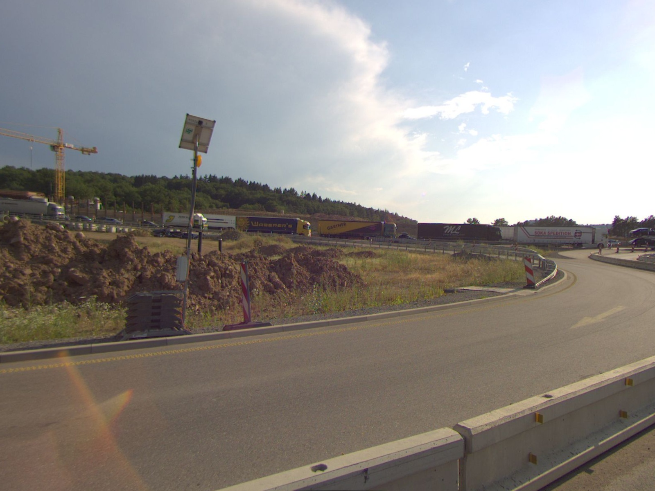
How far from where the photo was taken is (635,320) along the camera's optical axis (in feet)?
27.8

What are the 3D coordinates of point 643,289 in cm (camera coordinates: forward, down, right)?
(1453, 158, 1171)

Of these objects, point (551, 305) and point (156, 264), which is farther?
point (156, 264)

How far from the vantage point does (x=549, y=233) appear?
7709cm

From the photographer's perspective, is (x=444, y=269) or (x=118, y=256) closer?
(x=118, y=256)

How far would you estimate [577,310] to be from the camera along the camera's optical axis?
972cm

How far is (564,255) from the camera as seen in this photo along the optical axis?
41931mm

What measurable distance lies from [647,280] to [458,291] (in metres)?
11.6

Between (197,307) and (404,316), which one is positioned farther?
(197,307)

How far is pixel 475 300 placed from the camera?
1126 centimetres

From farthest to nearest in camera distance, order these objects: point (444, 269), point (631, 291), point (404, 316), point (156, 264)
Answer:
point (444, 269)
point (631, 291)
point (156, 264)
point (404, 316)

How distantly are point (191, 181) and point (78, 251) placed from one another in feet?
23.2

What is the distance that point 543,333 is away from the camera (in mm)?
7077

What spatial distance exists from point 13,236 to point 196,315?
19.2 feet

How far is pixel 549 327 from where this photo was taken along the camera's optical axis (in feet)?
24.8

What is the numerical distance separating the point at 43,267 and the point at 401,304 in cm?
952

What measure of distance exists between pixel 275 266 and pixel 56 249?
6949mm

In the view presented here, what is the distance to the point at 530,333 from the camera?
710 cm

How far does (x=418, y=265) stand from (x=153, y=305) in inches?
881

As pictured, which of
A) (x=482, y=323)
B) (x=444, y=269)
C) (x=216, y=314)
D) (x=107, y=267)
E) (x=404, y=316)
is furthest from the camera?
(x=444, y=269)

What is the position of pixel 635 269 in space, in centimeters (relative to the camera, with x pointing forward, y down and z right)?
(2465, 145, 1935)

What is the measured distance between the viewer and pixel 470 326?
25.2ft

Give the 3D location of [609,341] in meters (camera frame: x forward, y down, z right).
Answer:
(6.54, 1.54, 4.70)
